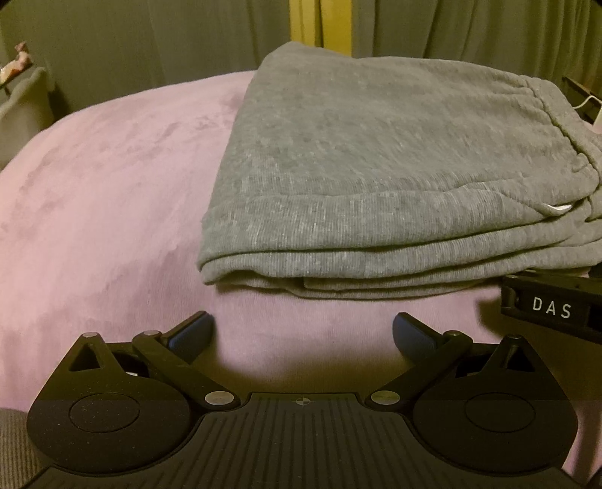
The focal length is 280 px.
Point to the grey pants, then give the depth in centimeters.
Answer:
[376,181], 13.0 centimeters

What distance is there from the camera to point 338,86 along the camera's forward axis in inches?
7.73

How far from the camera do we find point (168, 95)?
1.077 feet

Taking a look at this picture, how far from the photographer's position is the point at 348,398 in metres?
0.063

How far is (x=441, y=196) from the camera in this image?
116 mm

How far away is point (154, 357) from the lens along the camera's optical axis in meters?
0.077

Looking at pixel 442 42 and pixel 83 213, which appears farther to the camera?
pixel 442 42

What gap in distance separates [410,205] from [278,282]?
7.1 centimetres

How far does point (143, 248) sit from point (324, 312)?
4.77 inches

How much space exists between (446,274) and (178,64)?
1.275m

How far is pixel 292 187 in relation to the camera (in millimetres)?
132

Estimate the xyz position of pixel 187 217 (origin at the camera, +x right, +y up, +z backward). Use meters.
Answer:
(-0.077, 0.026, -0.175)

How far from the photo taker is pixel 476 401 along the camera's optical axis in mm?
53

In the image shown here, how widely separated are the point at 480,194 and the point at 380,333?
0.270 ft

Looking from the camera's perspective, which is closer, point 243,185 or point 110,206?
point 243,185

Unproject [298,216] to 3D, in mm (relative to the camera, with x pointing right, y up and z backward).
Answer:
(-2, 18, -123)

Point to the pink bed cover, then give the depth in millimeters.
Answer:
[105,196], 198 millimeters

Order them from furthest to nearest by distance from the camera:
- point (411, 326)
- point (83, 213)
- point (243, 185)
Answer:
point (83, 213)
point (243, 185)
point (411, 326)

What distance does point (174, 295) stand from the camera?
0.143 m
